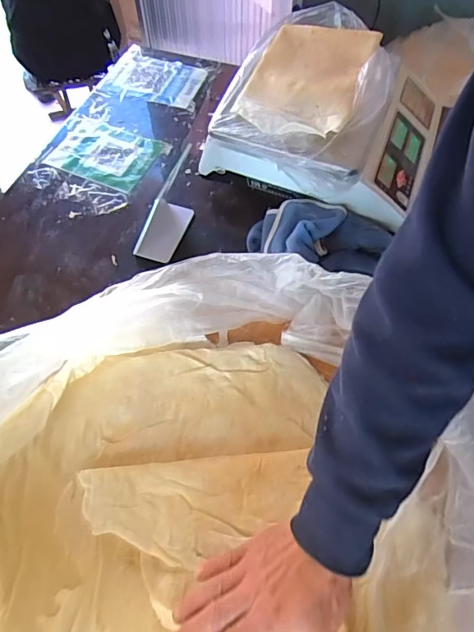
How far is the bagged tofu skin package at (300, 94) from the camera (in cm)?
73.9
